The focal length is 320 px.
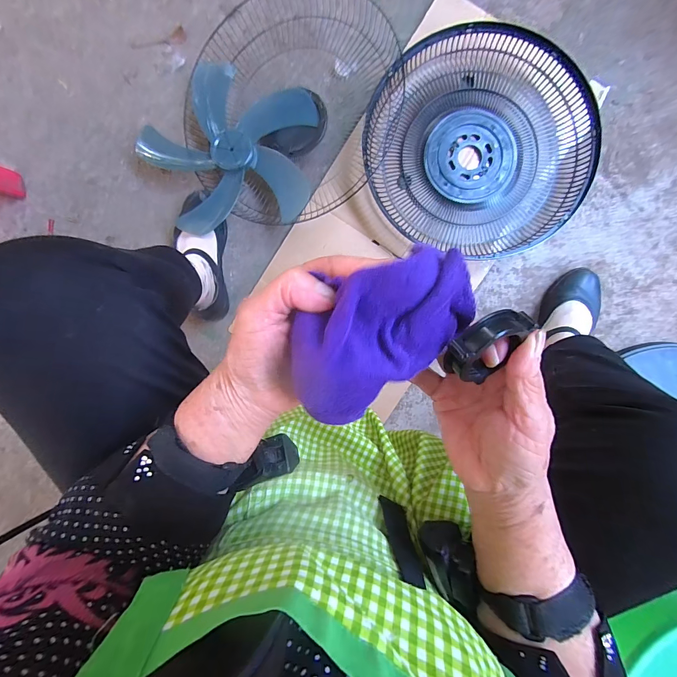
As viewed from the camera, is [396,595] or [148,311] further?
[148,311]

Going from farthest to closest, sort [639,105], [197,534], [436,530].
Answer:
[639,105]
[436,530]
[197,534]

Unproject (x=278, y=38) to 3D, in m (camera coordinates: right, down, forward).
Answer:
(-0.115, -0.572, 0.616)

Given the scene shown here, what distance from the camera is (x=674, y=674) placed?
621 millimetres

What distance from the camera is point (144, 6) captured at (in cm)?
62.4

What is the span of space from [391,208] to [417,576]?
0.57 m

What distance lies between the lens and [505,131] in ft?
2.02

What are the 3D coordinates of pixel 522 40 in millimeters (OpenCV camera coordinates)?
(332, -537, 583)

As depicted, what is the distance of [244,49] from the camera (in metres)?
0.62

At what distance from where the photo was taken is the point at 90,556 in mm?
206

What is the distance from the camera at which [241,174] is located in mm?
595

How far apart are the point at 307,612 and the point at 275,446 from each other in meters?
0.14

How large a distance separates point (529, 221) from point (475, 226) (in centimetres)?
9.7

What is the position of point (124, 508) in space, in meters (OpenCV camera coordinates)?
(-0.141, 0.112, 0.213)

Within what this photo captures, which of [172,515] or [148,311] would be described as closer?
[172,515]

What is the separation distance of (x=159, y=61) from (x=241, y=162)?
282 mm

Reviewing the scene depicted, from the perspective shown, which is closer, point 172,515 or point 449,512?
point 172,515

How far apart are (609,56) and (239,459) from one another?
946mm

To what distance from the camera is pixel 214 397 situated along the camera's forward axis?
21.1 centimetres

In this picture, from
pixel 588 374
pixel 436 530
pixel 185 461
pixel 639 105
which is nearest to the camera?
pixel 185 461

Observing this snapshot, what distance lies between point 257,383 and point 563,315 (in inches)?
23.26

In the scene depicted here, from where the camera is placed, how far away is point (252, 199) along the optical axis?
62.3 cm

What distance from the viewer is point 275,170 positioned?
603 mm
